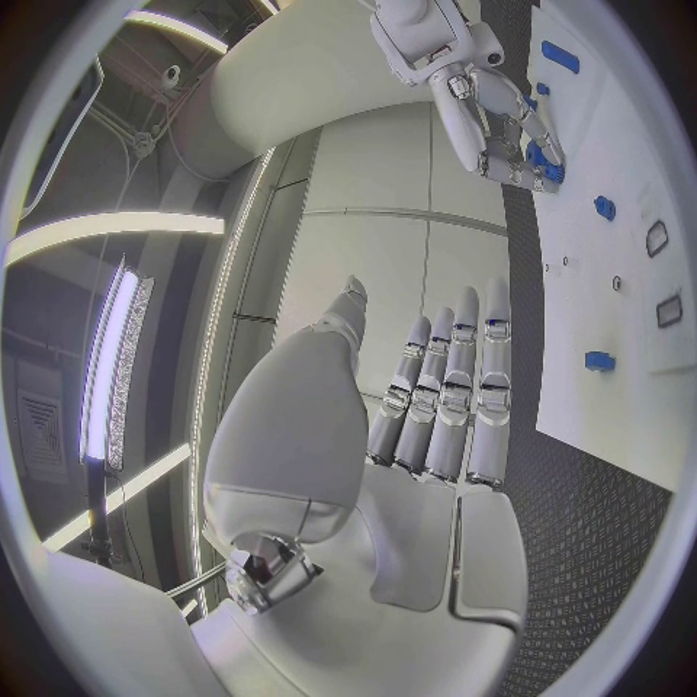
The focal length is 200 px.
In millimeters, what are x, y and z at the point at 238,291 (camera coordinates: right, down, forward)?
(-979, -424, 1520)

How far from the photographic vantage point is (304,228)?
1.128 metres

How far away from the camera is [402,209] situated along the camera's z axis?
0.917m

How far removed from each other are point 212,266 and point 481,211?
1952mm

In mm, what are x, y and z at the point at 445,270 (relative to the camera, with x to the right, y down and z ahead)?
(445, -310, 846)

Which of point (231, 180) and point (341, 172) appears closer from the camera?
point (341, 172)

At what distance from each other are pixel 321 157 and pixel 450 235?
0.984m

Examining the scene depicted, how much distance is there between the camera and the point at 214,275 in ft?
4.466

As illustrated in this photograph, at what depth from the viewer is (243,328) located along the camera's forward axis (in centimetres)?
155.0

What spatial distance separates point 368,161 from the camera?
99.3 cm

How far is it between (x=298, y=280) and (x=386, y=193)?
25.66 inches

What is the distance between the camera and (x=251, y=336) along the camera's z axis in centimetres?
151.6

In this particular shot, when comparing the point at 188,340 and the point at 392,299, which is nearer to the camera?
the point at 392,299

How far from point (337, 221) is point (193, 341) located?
4.572ft

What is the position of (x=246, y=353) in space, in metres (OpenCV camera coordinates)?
(-0.890, 0.011, 1.526)

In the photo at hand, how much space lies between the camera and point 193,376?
1.339 metres

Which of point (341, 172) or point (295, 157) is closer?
point (341, 172)

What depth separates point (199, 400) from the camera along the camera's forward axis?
4.290 ft

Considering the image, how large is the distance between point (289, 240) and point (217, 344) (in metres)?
0.918

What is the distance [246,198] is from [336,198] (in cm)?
92.1

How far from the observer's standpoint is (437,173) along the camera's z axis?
2.791 feet
